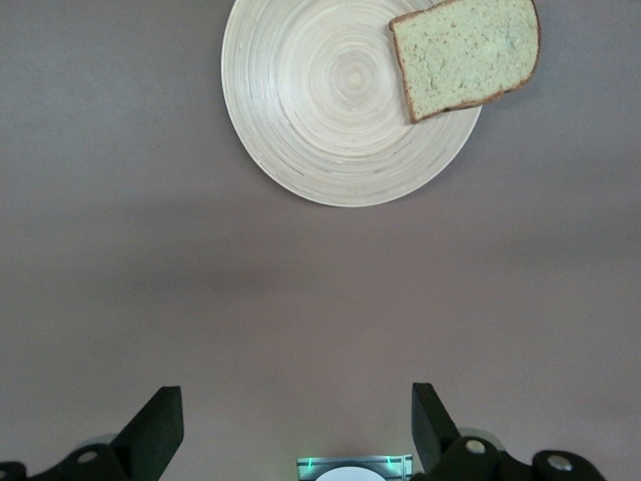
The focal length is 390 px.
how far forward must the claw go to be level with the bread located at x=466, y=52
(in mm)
Roughly 279 millimeters
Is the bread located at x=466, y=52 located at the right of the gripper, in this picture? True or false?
True
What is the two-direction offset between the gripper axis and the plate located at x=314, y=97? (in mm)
Left by 1 millimeter and up by 213 millimeters
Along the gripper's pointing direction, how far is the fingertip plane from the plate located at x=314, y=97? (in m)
Roughly 0.327 meters
